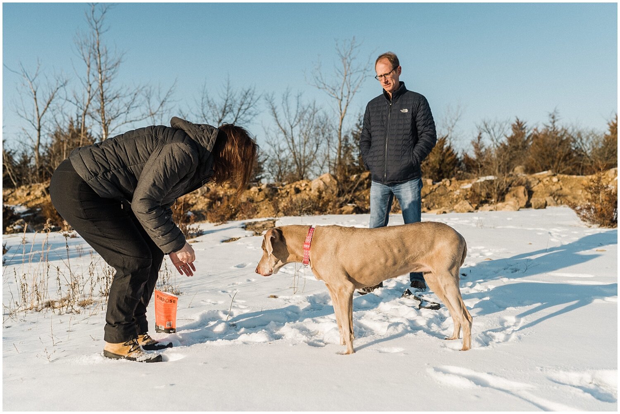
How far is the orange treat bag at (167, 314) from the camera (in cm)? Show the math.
Edges: (166, 292), (166, 333)
Physical span ≈ 35.3 cm
Span in pixels = 333 − 292 = 41 px
Focal length ≈ 430 px
Depth = focal length × physical span / span in pixels = 430 × 35.3 / 41 = 370.2 cm
